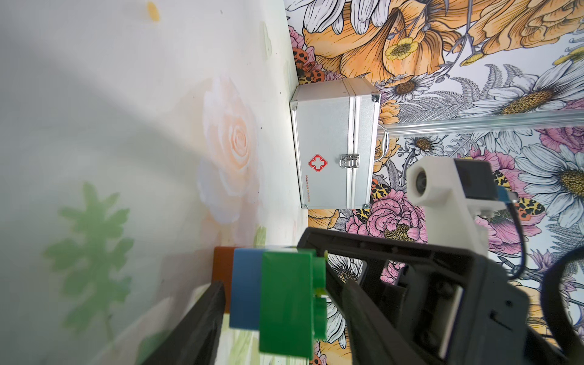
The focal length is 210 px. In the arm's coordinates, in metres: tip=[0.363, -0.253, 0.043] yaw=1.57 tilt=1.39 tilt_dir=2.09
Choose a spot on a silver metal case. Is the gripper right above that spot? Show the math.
Silver metal case: at (332, 145)
Spot straight below the gripper: (286, 292)
Gap right in the image ≈ 0.329 m
Gap up in the image ≈ 0.124 m
Image right, in the arm's axes = (cos(yaw), sin(yaw)) = (cos(1.57), sin(1.57)) = (0.001, 1.000)
Image up, in the arm's axes = (-sin(yaw), cos(yaw)) = (-1.000, 0.001)
Move = gap right · image right + gap up · image up = 0.329 · (0.001, 1.000) + 0.124 · (-1.000, 0.001) = (-0.124, 0.329) m
Goal = tip + move = (0.363, -0.253) + (-0.124, 0.329) = (0.239, 0.076) m
Distance to move = √((-0.124)² + 0.329²) = 0.352 m
Lined up (within 0.02 m)? 0.352 ≥ 0.02, so no
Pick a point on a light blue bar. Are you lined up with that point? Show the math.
Light blue bar: at (246, 289)
Spot straight below the gripper: (286, 292)
Gap right in the image ≈ -0.016 m
Gap up in the image ≈ 0.007 m
Image right, in the arm's axes = (cos(yaw), sin(yaw)) = (cos(1.57), sin(1.57)) = (0.001, 1.000)
Image up, in the arm's axes = (-sin(yaw), cos(yaw)) = (-1.000, 0.001)
Move = gap right · image right + gap up · image up = -0.016 · (0.001, 1.000) + 0.007 · (-1.000, 0.001) = (-0.007, -0.016) m
Goal = tip + move = (0.363, -0.253) + (-0.007, -0.016) = (0.356, -0.269) m
Distance to move = √((-0.007)² + (-0.016)²) = 0.017 m
Lined up (within 0.02 m)? 0.017 < 0.02, so yes
